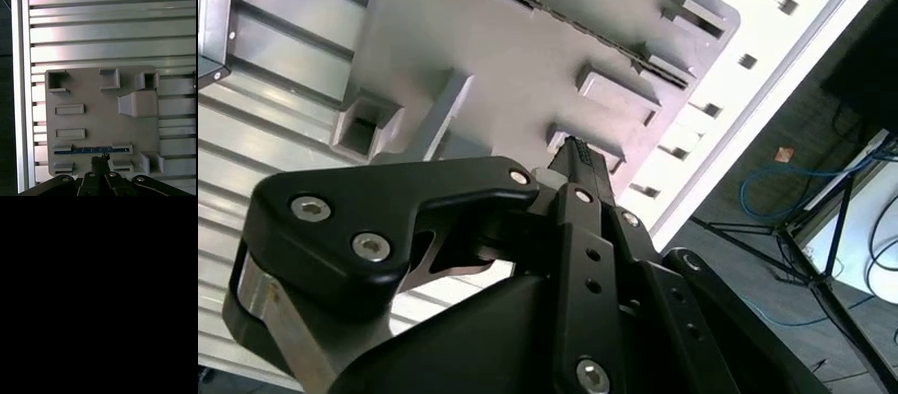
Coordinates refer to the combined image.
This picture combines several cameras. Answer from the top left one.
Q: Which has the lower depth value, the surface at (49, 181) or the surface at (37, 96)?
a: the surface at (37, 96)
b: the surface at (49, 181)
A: b
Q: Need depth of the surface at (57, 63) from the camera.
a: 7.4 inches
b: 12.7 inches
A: b
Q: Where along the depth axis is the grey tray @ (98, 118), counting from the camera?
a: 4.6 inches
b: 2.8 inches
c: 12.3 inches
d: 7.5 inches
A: c
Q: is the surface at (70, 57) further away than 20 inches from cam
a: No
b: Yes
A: a
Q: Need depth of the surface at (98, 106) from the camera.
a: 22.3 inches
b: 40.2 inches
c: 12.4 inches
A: c
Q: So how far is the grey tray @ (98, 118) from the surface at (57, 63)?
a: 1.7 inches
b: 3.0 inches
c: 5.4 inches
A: c
